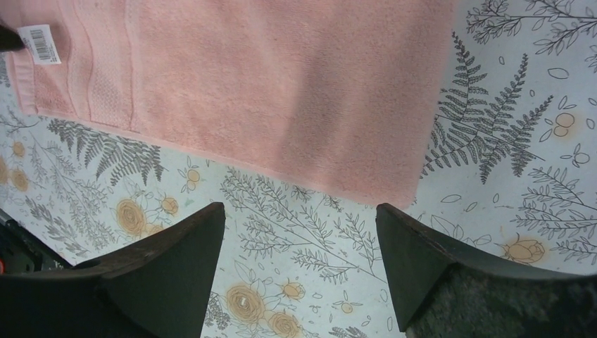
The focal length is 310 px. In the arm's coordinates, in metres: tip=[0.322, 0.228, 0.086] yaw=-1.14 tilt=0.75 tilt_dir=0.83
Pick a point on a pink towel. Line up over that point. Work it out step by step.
Pink towel: at (284, 87)
Where the gripper would land: (338, 174)
Gap right in the picture ~ -0.041 m
Gap up in the picture ~ 0.063 m
Picture right, in the arm's axes = (cos(yaw), sin(yaw)) = (cos(-1.14), sin(-1.14)) = (0.418, -0.909)
Picture up, in the arm's axes = (-sin(yaw), cos(yaw)) = (0.909, 0.418)
Move = gap right * picture right + gap up * picture up = -0.041 * (0.418, -0.909) + 0.063 * (0.909, 0.418) = (0.040, 0.064) m
Target = tip + move = (0.322, 0.228) + (0.040, 0.064) = (0.362, 0.292) m
Distance to move = sqrt(0.040**2 + 0.064**2) = 0.075 m
Already lined up (within 0.02 m)? 0.075 >= 0.02, so no
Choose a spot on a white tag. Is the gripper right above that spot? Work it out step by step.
White tag: at (36, 34)
Where the gripper would land: (338, 174)
Gap right in the picture ~ -0.266 m
Gap up in the picture ~ 0.111 m
Picture right, in the arm's axes = (cos(yaw), sin(yaw)) = (cos(-1.14), sin(-1.14)) = (0.418, -0.909)
Picture up, in the arm's axes = (-sin(yaw), cos(yaw)) = (0.909, 0.418)
Move = gap right * picture right + gap up * picture up = -0.266 * (0.418, -0.909) + 0.111 * (0.909, 0.418) = (-0.010, 0.288) m
Target = tip + move = (0.322, 0.228) + (-0.010, 0.288) = (0.312, 0.516) m
Distance to move = sqrt((-0.010)**2 + 0.288**2) = 0.288 m
Lined up (within 0.02 m)? 0.288 >= 0.02, so no
